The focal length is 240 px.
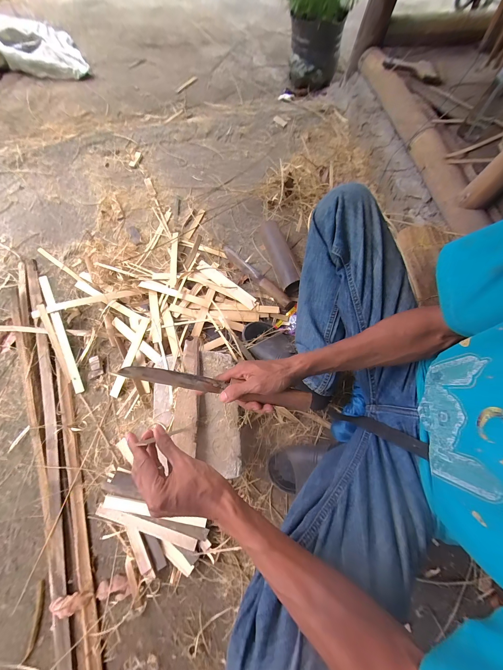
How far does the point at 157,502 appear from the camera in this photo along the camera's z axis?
281 millimetres

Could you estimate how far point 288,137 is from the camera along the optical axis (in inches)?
38.27

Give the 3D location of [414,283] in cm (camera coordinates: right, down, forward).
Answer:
(46.6, -14.6, 68.7)

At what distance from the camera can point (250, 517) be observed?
292 millimetres

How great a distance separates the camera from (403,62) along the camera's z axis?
0.76 meters

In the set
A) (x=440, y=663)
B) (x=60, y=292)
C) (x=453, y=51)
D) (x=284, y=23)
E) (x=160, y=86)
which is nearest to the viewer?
(x=440, y=663)

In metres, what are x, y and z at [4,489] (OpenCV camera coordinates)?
(-0.581, 0.365, 0.564)

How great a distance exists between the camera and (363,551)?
31.3 centimetres

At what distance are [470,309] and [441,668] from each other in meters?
0.34

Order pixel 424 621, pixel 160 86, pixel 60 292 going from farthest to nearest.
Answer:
pixel 160 86
pixel 60 292
pixel 424 621

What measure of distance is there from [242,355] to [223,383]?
26.5 centimetres

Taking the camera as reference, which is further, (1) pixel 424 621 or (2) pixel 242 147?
(2) pixel 242 147

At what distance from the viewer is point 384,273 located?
16.89 inches

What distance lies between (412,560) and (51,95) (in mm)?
1963

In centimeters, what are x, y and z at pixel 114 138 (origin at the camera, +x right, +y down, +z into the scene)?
(-53.0, -76.0, 92.7)

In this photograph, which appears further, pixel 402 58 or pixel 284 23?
pixel 284 23

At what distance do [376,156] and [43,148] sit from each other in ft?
4.09

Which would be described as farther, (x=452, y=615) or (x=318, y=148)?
(x=318, y=148)

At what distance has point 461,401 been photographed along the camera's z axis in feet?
0.87

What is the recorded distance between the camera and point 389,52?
824 millimetres

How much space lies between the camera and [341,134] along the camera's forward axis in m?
0.98

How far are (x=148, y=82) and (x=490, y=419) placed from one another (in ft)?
5.54

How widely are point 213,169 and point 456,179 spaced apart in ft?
2.62
